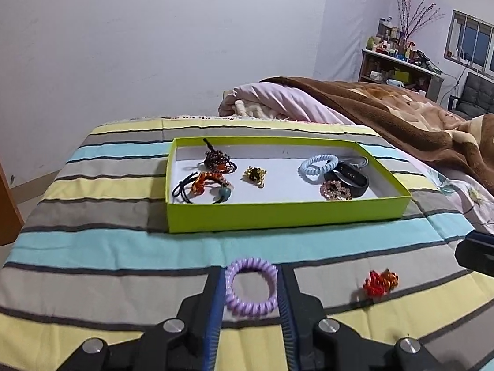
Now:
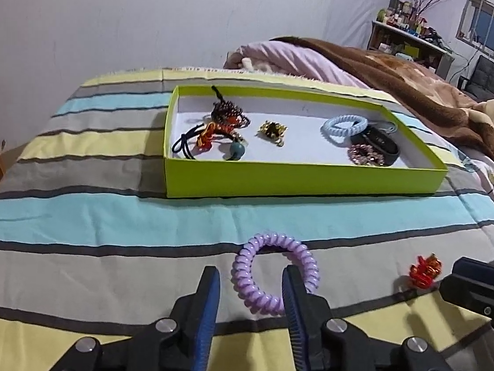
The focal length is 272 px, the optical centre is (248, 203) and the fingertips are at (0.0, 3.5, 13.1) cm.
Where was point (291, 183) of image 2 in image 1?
[269, 218]
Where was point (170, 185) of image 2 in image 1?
[171, 223]
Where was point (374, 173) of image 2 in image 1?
[341, 206]
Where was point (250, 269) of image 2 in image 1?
[232, 284]
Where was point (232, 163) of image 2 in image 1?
[219, 205]
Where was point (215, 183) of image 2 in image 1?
[207, 221]
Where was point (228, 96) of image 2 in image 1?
[218, 146]
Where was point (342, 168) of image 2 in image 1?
[313, 203]
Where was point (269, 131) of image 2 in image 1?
[252, 175]
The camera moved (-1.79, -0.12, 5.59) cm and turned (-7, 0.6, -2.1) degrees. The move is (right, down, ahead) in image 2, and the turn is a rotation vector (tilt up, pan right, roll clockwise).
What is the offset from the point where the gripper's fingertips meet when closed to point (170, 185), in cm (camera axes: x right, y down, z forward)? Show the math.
Same point in image 1: (171, 223)
Lens distortion: small
Corrected for the turn = (171, 223) rotated by (7, -0.6, 2.1) degrees = (168, 187)
Parallax in x = 168 − 170 = -2 px, too small to triangulate
Depth by eye ≈ 18.6 cm
Right of the camera ≈ -5.5 cm
Down from the camera ≈ -1.2 cm
Offset = (right, down, depth) − fingertips = (-5.5, -1.2, 18.6) − (0.0, 3.5, 13.1) = (-5.5, -4.7, 5.5) cm
Between the fingers? no
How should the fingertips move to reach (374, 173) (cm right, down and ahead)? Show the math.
Same point in image 1: (341, 206)
Lens distortion: too large to triangulate
Depth by eye ≈ 21.0 cm
Right of the camera ≈ 10.5 cm
Down from the camera ≈ -2.5 cm
Offset = (right, down, depth) − fingertips = (10.5, -2.5, 21.0) − (0.0, 3.5, 13.1) = (10.5, -6.0, 7.9) cm
Between the fingers? no
